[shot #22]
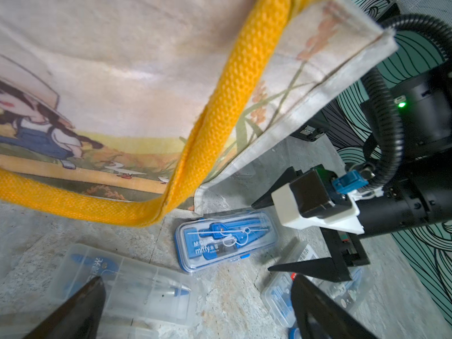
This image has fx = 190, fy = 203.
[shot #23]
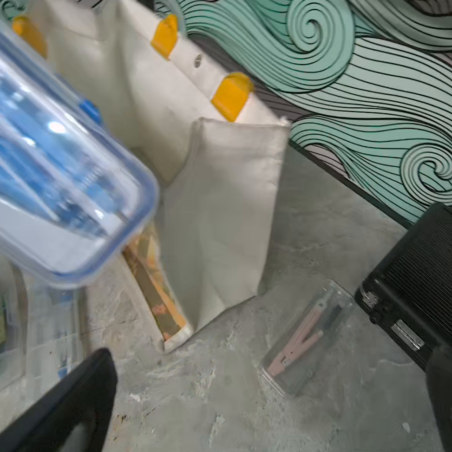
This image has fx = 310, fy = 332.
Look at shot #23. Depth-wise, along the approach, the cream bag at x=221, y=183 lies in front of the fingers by 6.9 inches.
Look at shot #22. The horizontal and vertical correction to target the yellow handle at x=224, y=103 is 0.3 inches right and 3.1 inches up.
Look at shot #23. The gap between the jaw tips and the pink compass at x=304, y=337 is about 12.0 inches.
